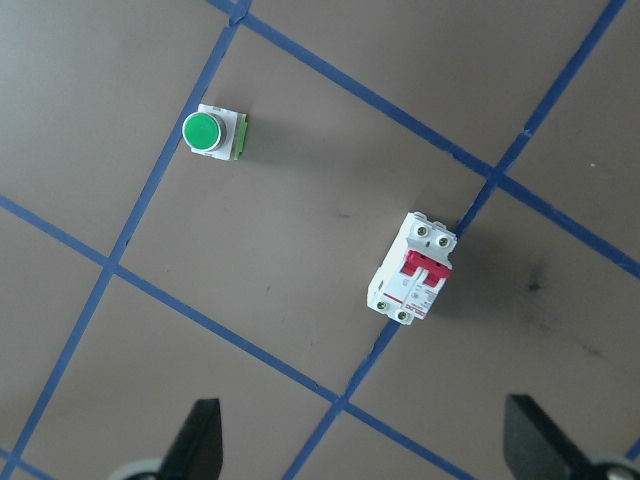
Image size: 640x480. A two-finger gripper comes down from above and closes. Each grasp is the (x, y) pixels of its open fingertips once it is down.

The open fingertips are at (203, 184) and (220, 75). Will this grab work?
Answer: Yes

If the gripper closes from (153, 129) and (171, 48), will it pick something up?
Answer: No

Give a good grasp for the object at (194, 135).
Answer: [[179, 131], [257, 131]]

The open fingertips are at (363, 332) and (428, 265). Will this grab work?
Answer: No

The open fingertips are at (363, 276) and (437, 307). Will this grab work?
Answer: Yes

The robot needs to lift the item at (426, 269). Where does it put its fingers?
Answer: [[378, 253], [447, 287]]

